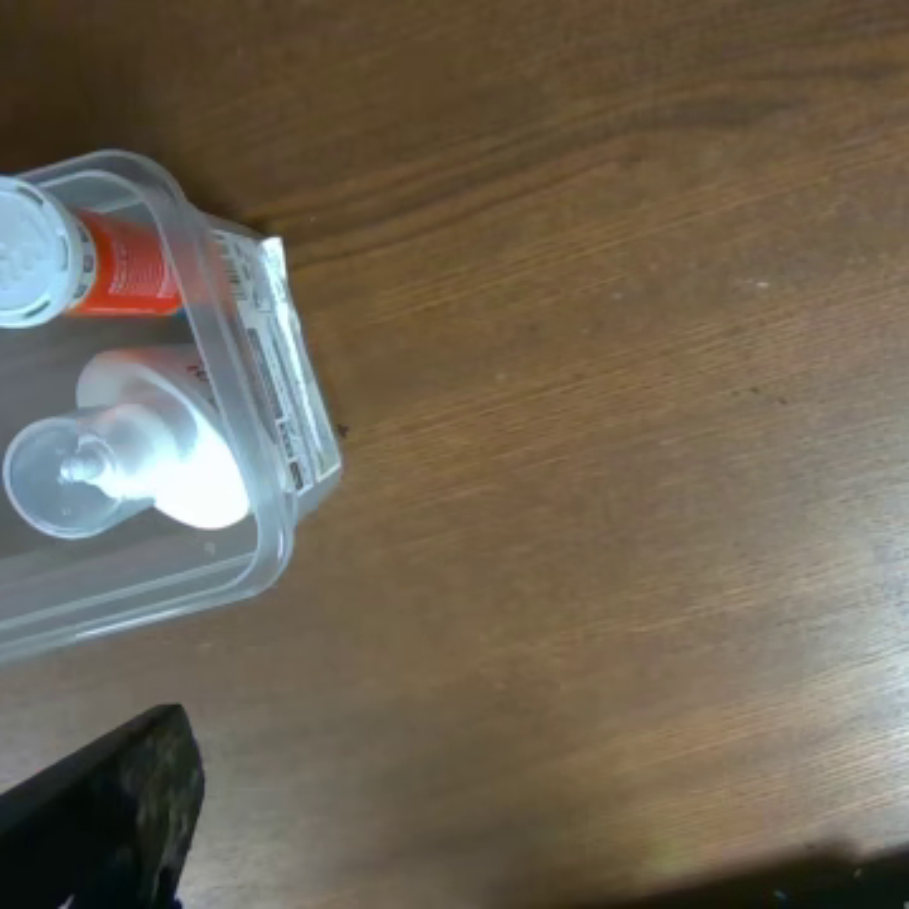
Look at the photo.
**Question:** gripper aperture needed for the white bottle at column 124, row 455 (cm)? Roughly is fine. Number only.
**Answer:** 5

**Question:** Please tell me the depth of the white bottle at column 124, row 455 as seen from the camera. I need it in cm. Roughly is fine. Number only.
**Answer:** 21

